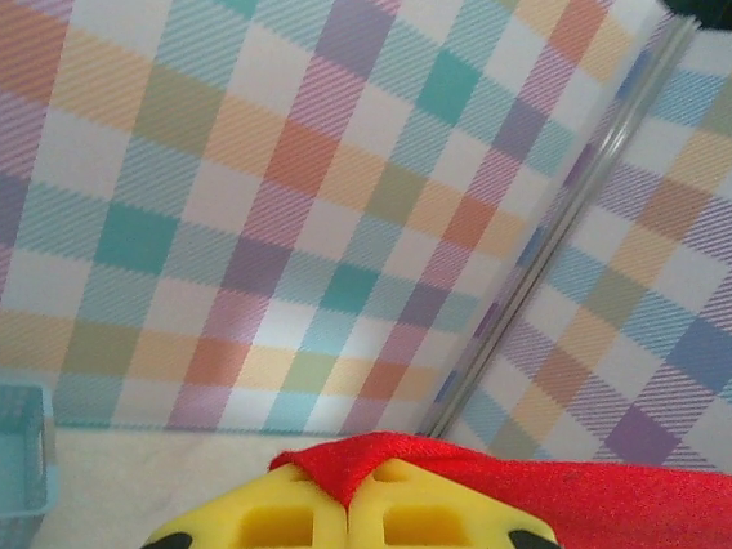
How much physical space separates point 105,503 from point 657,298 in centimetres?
88.8

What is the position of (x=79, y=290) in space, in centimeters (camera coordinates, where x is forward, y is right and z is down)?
(64.2, -37.5, 2.1)

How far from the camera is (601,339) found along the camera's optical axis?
3.010 ft

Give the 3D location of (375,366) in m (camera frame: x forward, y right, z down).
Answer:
(0.975, 0.018, 0.178)

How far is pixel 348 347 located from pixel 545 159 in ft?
1.610

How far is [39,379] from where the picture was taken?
670 millimetres

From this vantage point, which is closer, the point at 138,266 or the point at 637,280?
the point at 138,266

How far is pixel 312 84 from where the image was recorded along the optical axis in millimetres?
662

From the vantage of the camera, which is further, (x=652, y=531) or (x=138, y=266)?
(x=138, y=266)

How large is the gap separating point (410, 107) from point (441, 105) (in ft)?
0.178

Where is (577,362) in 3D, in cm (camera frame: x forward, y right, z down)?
(94.1, 38.9, 16.3)

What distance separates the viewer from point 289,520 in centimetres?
7.0

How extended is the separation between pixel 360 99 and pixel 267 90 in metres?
0.134

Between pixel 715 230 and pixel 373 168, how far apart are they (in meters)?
0.546

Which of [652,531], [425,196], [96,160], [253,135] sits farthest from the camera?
[425,196]

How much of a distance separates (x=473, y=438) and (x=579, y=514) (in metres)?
1.038

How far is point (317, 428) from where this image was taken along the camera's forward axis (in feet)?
3.211

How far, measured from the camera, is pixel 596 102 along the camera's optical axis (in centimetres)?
91.6

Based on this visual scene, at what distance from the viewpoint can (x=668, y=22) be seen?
2.949 feet

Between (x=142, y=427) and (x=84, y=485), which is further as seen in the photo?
(x=142, y=427)

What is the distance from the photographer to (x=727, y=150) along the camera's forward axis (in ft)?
2.700

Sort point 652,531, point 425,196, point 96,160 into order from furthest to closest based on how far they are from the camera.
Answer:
point 425,196, point 96,160, point 652,531

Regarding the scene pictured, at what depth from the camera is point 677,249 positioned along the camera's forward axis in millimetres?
848
